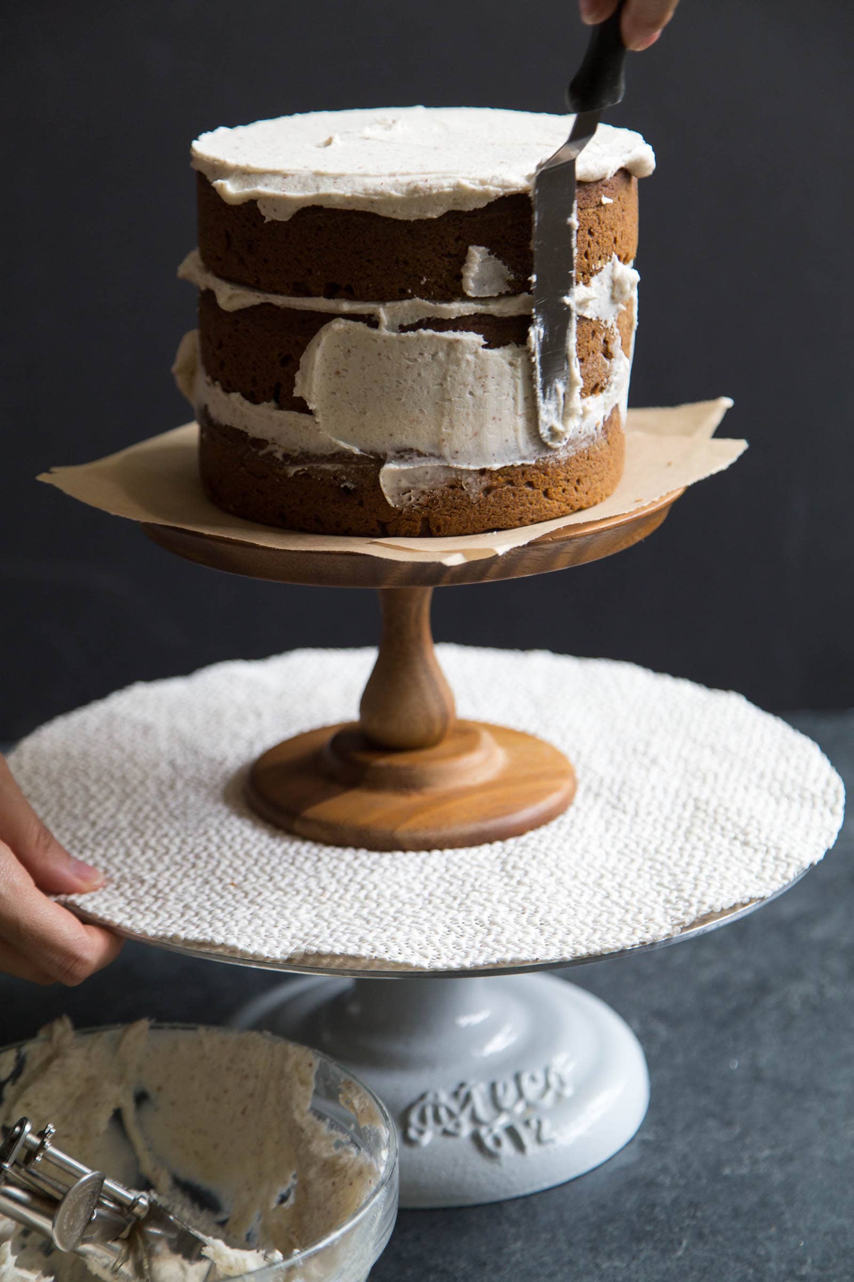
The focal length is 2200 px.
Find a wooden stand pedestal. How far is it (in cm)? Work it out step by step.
Position in the image: (411, 702)
Edge pixels: (346, 844), (550, 532)
Span in pixels = √((550 - 346)² + (844 - 532)²) = 373 px
Actual span ≈ 14.7 cm
Depth = focal length × actual span / span in pixels = 2200 × 14.7 / 373 = 86.7 cm
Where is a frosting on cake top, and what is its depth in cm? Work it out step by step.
Position in the image: (400, 157)
Edge pixels: (196, 164), (649, 149)
Span in pixels = √((649 - 196)² + (164 - 149)²) = 453 px
Actual span ≈ 15.7 cm
Depth = focal length × actual span / span in pixels = 2200 × 15.7 / 453 = 76.2 cm
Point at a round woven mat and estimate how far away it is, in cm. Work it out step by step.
Position in the image: (433, 909)
Edge pixels: (42, 813), (836, 813)
Span in pixels = 836 - 42 = 794 px
Actual span ≈ 31.2 cm
Depth = focal length × actual span / span in pixels = 2200 × 31.2 / 794 = 86.4 cm
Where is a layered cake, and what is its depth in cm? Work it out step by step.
Position in the image: (402, 322)
Edge pixels: (180, 357), (637, 283)
Span in pixels = √((637 - 180)² + (357 - 283)²) = 463 px
Actual span ≈ 16.0 cm
Depth = focal length × actual span / span in pixels = 2200 × 16.0 / 463 = 76.0 cm
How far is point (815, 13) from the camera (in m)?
1.137
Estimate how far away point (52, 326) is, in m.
1.152
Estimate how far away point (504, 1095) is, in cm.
88.0
